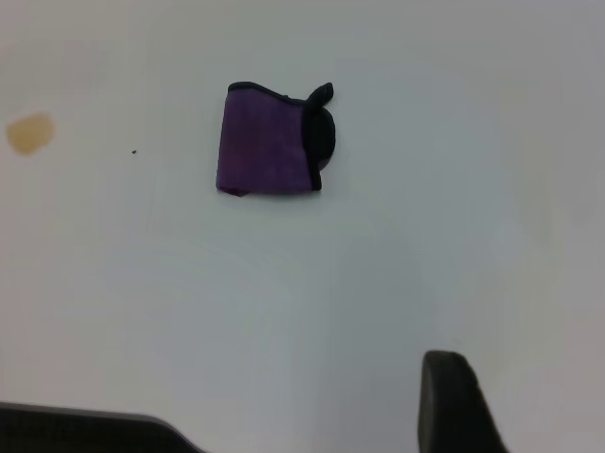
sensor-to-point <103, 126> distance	24.0 inches
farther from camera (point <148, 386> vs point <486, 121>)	point <486, 121>
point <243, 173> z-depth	22.2 inches
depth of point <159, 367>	19.0 inches
